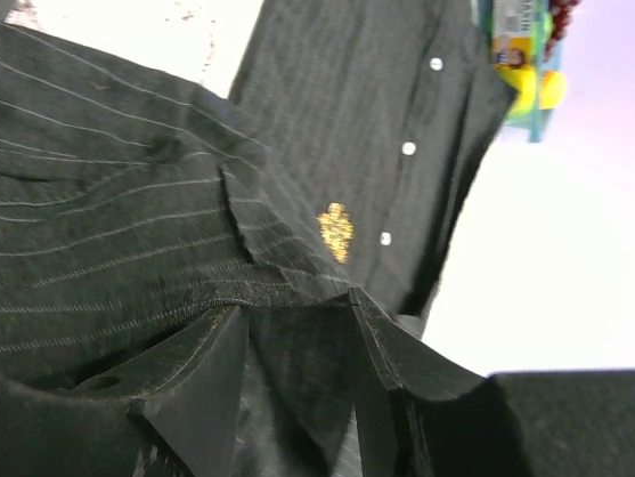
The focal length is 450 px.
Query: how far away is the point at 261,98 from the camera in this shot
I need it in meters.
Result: Depth: 0.23 m.
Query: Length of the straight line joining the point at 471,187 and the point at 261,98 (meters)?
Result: It comes to 0.42 m.
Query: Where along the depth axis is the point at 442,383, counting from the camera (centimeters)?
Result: Maybe 7 cm.
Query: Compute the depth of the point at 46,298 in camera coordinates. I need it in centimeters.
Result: It's 13 cm away.
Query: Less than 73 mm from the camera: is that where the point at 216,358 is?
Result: nope
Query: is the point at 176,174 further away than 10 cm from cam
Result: yep
